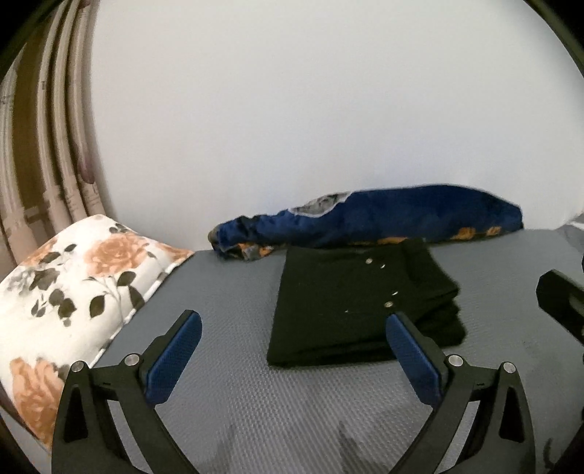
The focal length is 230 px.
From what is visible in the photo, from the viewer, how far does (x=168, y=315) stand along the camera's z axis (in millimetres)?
377

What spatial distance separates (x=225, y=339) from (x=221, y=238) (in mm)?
266

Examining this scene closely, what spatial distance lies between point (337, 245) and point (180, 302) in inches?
13.90

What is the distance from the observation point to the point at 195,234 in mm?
675

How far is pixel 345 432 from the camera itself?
168mm

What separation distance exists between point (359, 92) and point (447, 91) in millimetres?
232

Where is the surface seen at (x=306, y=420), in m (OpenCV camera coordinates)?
(0.014, 0.186, 0.189)

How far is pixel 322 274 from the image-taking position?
35.6cm

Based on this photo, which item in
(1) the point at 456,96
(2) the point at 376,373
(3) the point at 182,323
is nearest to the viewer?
(3) the point at 182,323

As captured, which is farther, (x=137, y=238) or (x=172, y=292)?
(x=137, y=238)

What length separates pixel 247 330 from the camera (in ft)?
1.070

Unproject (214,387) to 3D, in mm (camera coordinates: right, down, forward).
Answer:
(-101, 181, 239)

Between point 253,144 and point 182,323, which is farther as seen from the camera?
point 253,144

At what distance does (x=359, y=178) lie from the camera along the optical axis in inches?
20.36

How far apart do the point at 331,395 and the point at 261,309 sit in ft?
0.627

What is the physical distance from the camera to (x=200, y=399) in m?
0.221

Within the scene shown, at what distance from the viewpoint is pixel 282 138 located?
50.1cm

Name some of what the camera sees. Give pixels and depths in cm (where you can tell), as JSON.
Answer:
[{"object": "rolled dark blue blanket", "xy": [383, 215], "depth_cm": 43.3}, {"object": "black pants", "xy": [346, 302], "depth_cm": 29.7}, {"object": "grey mesh mattress", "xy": [292, 419]}, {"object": "floral pillow", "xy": [73, 284]}]
